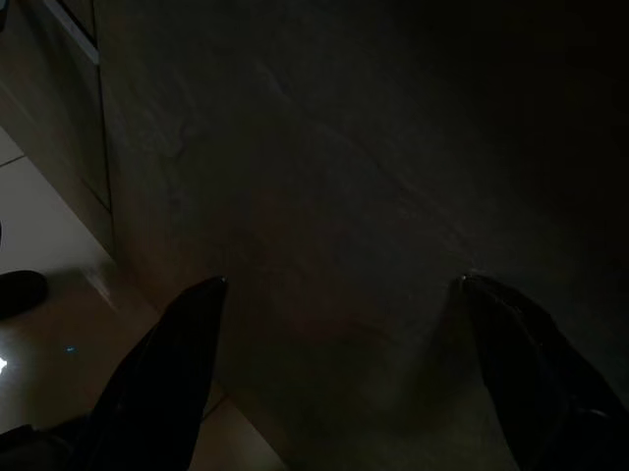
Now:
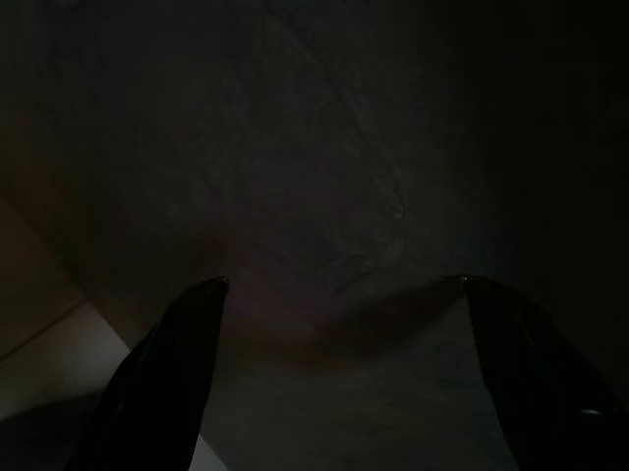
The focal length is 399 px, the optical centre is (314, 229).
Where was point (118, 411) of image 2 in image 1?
on the gripper
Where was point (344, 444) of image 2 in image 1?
out of view
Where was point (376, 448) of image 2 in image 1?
out of view
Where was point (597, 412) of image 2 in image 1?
on the gripper
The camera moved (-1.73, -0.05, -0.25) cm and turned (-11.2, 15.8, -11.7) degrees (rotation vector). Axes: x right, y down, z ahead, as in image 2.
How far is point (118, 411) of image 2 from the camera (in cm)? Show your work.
In image 1: it moves with the camera, so can't triangulate
Estimated depth ≈ 6.5 cm
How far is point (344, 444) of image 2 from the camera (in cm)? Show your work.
In image 1: out of view, so can't triangulate
Estimated depth ≈ 21.2 cm
